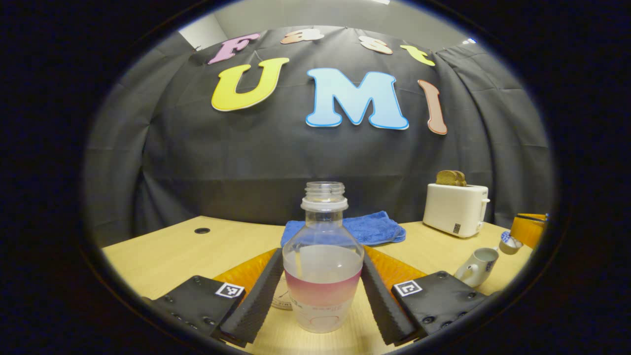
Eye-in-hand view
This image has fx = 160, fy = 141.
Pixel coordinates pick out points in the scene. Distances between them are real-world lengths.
Between the spot at pixel (236, 100) and the spot at pixel (377, 201), the distance is 623 mm.
Measured from the camera, the spot at pixel (329, 158) is 460 mm away.
The range from the camera to the spot at pixel (295, 182) is 466 mm.
The straight-line distance between the spot at pixel (300, 165) and the spot at pixel (375, 227) is 294 mm.
Of the spot at pixel (367, 153) and the spot at pixel (375, 227), the one in front from the camera's view is the spot at pixel (375, 227).
A straight line from the spot at pixel (367, 153) to the spot at pixel (295, 182) would be 242 mm long.
The distance from the camera to the spot at pixel (236, 100) comes out to 436 mm.
